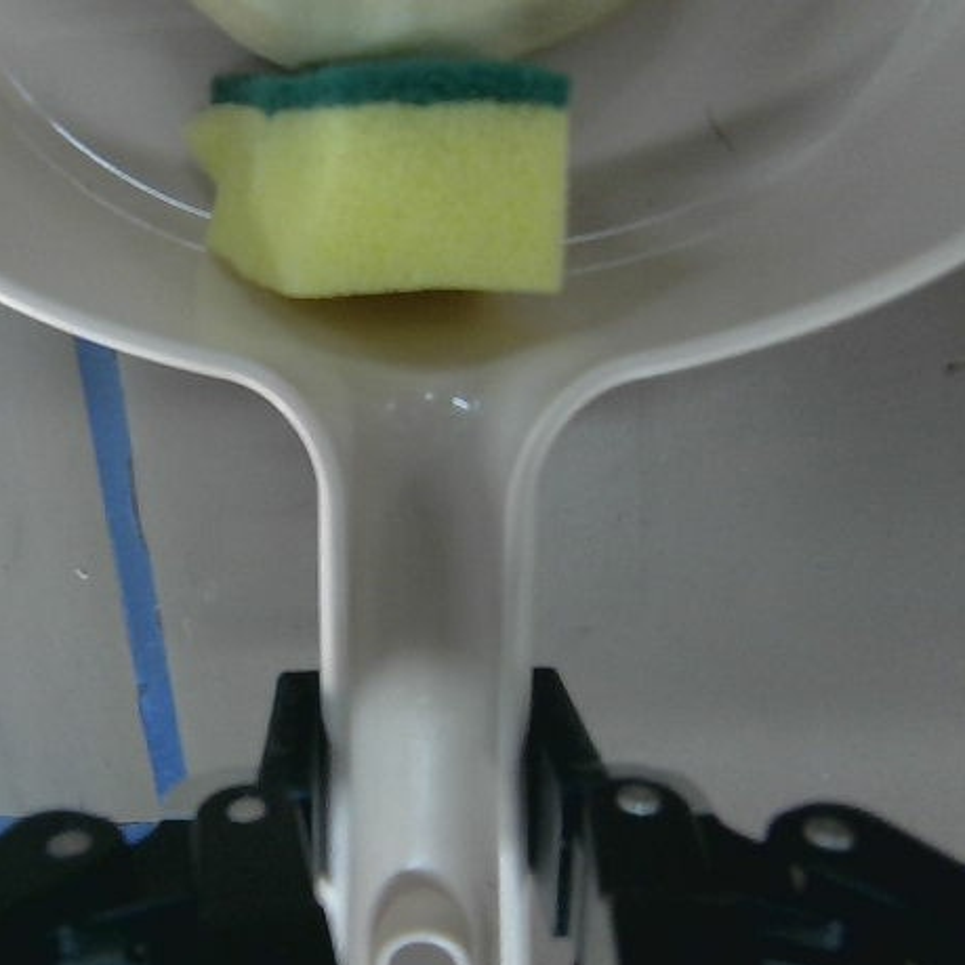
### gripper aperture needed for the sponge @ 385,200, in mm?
Looks like 36 millimetres.

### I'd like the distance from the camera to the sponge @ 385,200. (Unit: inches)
It's 6.0 inches away.

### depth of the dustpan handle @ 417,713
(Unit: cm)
I'd say 15.1 centimetres.

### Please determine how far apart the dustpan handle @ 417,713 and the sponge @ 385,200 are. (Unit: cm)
~8.0 centimetres

